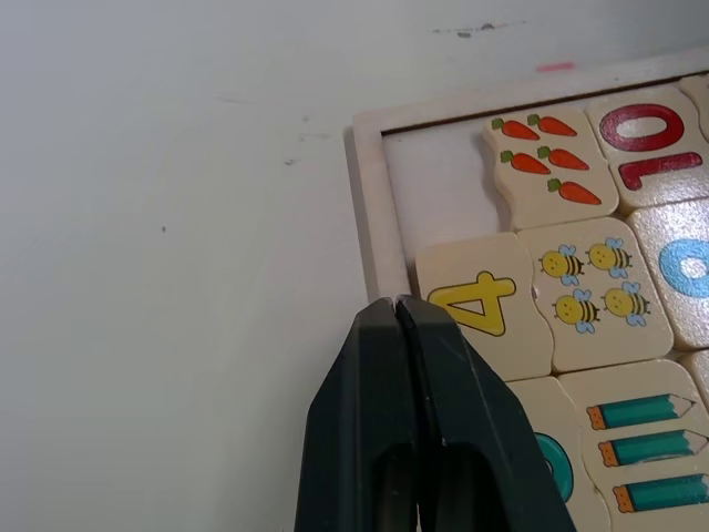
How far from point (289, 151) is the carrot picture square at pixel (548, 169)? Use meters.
They're about 0.075 m apart.
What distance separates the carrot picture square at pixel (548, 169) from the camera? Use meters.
The camera is 0.117 m from the carrot picture square at pixel (548, 169).
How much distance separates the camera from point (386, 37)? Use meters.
It's roughly 0.148 m from the lens.
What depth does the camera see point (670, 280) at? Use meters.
That's 0.102 m.
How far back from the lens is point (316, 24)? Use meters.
It's about 0.154 m away.
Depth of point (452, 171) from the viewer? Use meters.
0.124 m from the camera.
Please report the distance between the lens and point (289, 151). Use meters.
Estimated at 0.135 m.
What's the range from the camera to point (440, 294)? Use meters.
Approximately 0.109 m.
